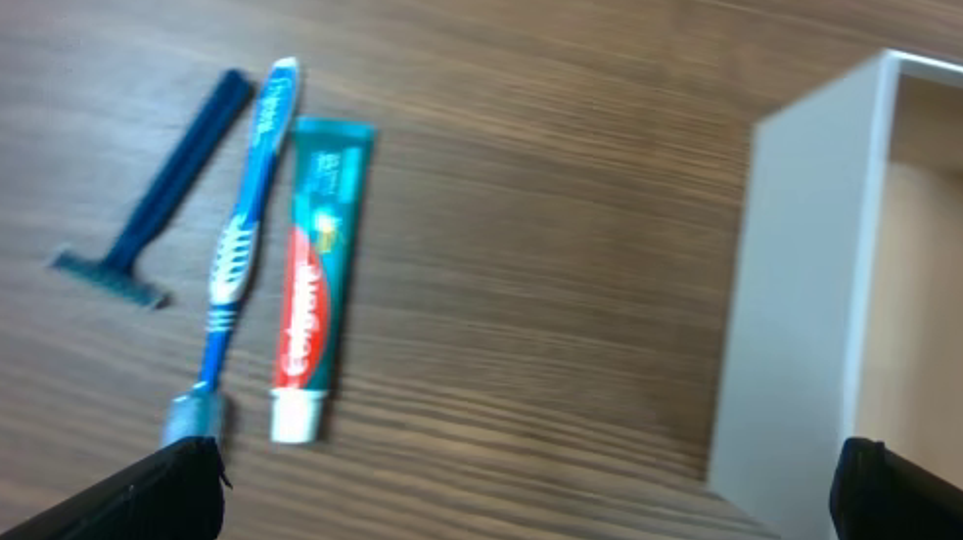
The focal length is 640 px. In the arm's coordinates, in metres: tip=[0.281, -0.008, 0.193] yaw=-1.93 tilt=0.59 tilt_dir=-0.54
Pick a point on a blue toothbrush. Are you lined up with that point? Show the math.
Blue toothbrush: at (198, 407)
Going straight down, the gripper lands at: (474, 368)
Gap right in the image ~ -0.116 m
Gap up in the image ~ -0.016 m
Image right, in the arm's axes = (cos(yaw), sin(yaw)) = (cos(-1.93), sin(-1.93)) = (-0.352, -0.936)
Image up, in the arm's axes = (-sin(yaw), cos(yaw)) = (0.936, -0.352)
Move = gap right * image right + gap up * image up = -0.116 * (-0.352, -0.936) + (-0.016) * (0.936, -0.352) = (0.026, 0.114) m
Goal = tip + move = (0.281, -0.008) + (0.026, 0.114) = (0.307, 0.106) m
Distance to move = sqrt(0.026**2 + 0.114**2) = 0.117 m
Lined up (within 0.02 m)? 0.117 >= 0.02, so no
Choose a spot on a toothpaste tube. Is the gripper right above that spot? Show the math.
Toothpaste tube: at (331, 143)
Going straight down, the gripper lands at: (474, 368)
Gap right in the image ~ -0.067 m
Gap up in the image ~ 0.102 m
Image right, in the arm's axes = (cos(yaw), sin(yaw)) = (cos(-1.93), sin(-1.93)) = (-0.352, -0.936)
Image up, in the arm's axes = (-sin(yaw), cos(yaw)) = (0.936, -0.352)
Move = gap right * image right + gap up * image up = -0.067 * (-0.352, -0.936) + 0.102 * (0.936, -0.352) = (0.119, 0.027) m
Goal = tip + move = (0.281, -0.008) + (0.119, 0.027) = (0.400, 0.019) m
Distance to move = sqrt(0.119**2 + 0.027**2) = 0.122 m
Lined up (within 0.02 m)? 0.122 >= 0.02, so no
